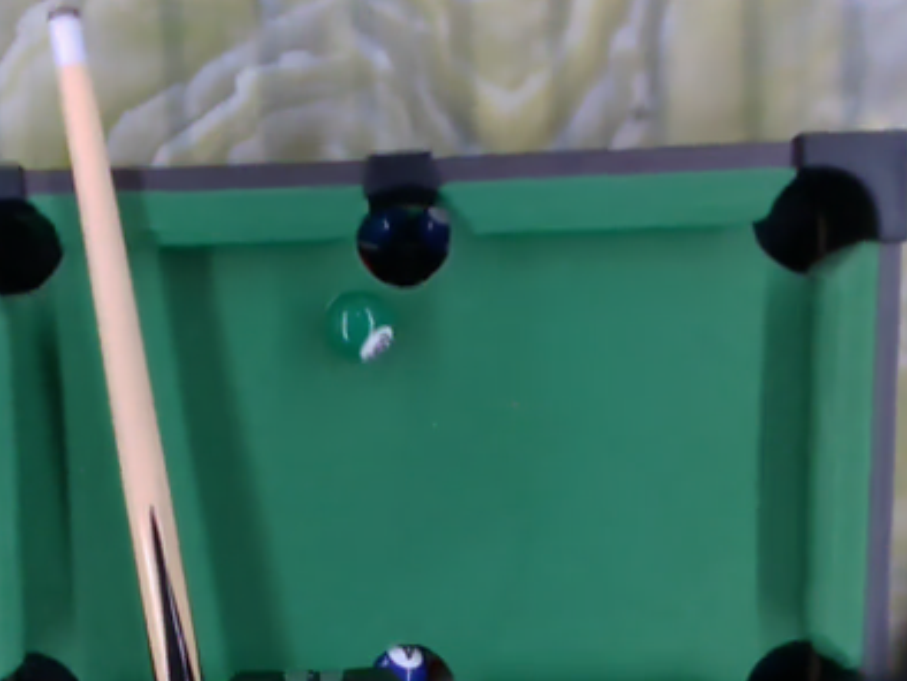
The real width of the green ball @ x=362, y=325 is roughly 23 millimetres.
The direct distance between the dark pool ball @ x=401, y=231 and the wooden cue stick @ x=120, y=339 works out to 123 millimetres.
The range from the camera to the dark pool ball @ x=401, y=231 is 413 millimetres.
